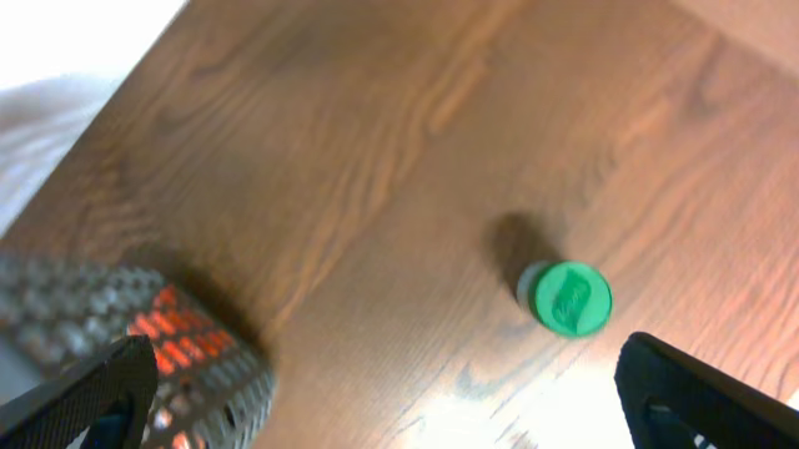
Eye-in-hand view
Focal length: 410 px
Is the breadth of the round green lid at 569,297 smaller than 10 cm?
Yes.
